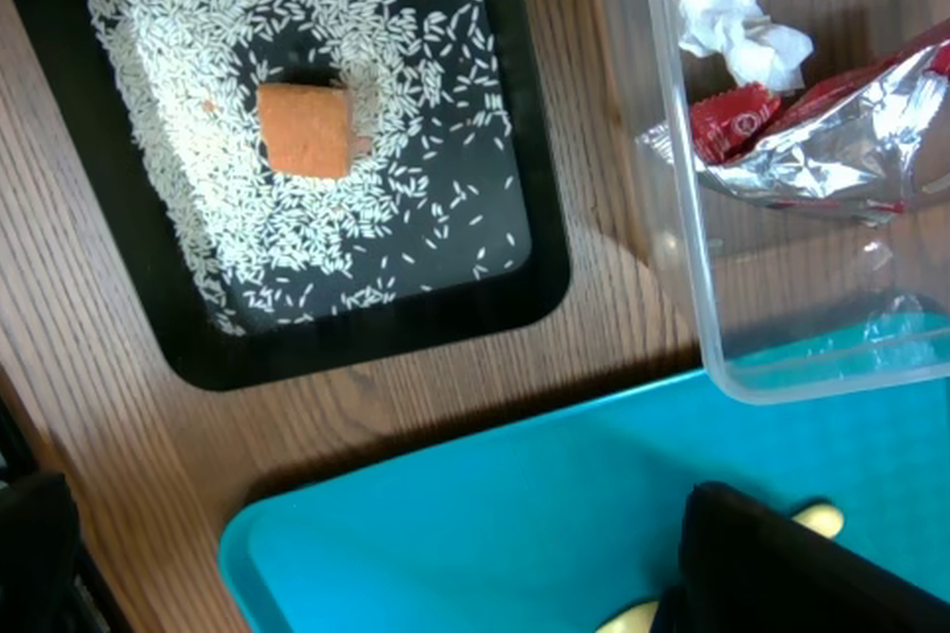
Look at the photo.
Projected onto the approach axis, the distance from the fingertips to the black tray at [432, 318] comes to 0.198 meters.
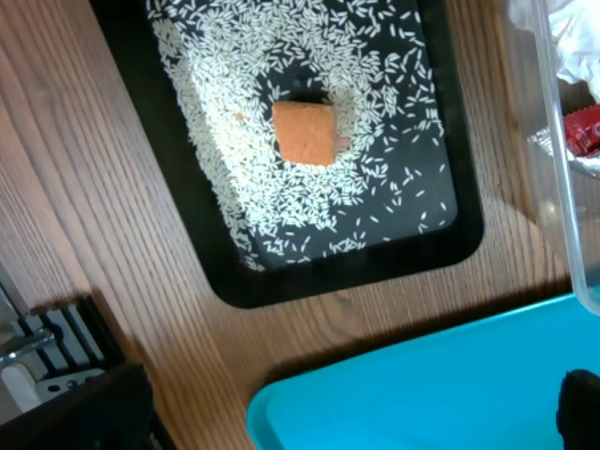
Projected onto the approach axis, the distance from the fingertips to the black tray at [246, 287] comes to 0.196 meters.
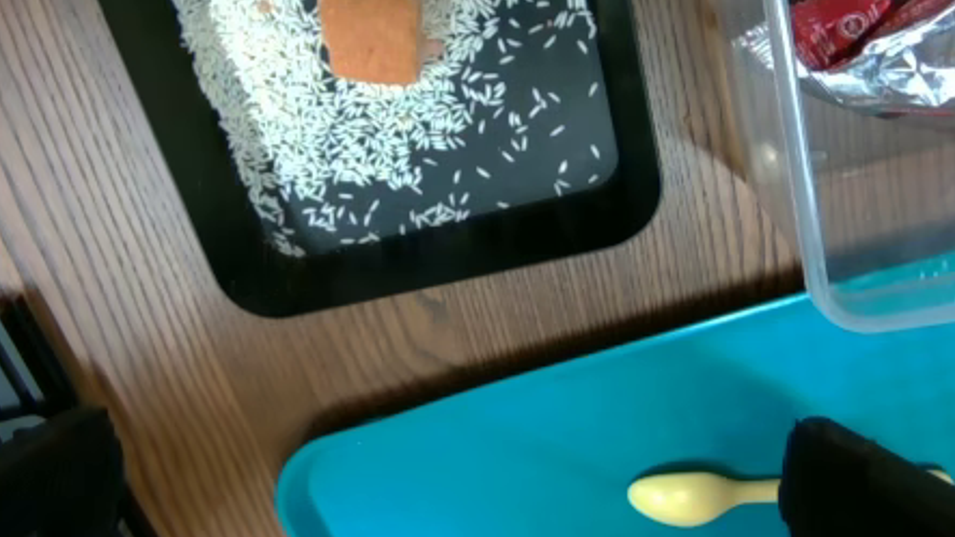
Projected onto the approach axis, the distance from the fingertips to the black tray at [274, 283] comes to 0.195 meters.
